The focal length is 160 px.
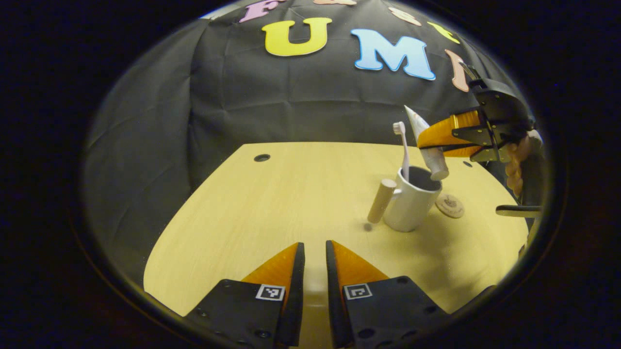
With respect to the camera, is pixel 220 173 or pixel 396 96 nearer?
pixel 220 173

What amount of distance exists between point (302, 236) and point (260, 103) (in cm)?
65.7

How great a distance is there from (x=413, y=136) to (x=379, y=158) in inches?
12.18

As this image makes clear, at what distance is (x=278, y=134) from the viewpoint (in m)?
0.68

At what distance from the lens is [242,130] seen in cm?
68.2

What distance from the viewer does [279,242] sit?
23.4cm

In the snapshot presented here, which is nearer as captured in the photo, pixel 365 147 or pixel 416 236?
pixel 416 236

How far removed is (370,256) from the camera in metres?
0.20

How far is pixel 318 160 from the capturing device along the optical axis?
0.48 metres

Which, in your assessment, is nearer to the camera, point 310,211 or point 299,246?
point 299,246

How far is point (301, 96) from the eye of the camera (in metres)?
0.59

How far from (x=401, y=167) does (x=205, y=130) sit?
36.27 inches

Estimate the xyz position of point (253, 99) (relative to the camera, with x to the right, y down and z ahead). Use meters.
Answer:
(-0.268, -0.412, 0.600)

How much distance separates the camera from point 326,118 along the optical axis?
62.5 centimetres

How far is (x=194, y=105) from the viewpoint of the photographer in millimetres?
601

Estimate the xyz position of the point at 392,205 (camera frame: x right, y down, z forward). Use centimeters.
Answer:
(14.4, 5.9, 24.0)

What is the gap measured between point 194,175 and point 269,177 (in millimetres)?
729

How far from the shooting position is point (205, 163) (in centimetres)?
78.9

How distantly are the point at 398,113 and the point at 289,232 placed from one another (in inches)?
26.99

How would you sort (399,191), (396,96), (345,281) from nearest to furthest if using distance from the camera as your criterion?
1. (345,281)
2. (399,191)
3. (396,96)

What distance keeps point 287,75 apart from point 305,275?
30.30 inches

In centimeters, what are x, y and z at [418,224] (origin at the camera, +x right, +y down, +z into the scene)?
(20.1, 10.1, 22.0)

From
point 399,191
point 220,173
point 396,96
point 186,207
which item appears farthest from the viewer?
point 396,96
